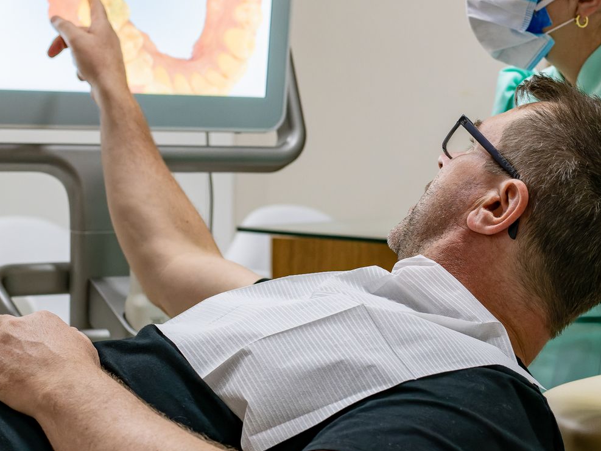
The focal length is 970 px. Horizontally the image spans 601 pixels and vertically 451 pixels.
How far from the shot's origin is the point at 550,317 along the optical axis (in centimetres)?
103

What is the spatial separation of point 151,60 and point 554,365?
0.75m

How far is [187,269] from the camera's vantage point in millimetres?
1339

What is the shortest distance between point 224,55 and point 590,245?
76 cm

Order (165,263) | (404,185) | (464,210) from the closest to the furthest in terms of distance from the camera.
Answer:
(464,210), (165,263), (404,185)

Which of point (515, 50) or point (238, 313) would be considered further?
point (515, 50)

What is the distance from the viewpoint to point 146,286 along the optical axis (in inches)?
54.8

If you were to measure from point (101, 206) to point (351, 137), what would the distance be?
2.86 meters

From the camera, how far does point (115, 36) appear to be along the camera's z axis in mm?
1417

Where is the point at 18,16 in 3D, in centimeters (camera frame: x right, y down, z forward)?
(-40, -30, 140)

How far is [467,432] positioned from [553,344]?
583 mm

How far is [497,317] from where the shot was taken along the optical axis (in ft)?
3.33

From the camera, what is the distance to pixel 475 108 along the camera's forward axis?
12.8ft

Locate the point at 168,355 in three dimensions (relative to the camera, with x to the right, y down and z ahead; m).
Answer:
(-0.13, 0.12, 0.96)

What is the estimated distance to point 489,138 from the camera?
3.46 feet

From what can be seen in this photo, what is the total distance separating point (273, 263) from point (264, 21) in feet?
1.87

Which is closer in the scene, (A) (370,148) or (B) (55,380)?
(B) (55,380)

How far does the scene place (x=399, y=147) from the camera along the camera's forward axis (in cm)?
417

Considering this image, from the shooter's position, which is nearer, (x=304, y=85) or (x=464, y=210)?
(x=464, y=210)

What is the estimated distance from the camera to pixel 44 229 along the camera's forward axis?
97.8 inches

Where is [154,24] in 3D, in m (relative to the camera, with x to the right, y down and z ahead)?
(-0.22, -0.31, 1.49)

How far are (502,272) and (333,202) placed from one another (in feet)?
11.1

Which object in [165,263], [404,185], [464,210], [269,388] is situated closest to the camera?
[269,388]
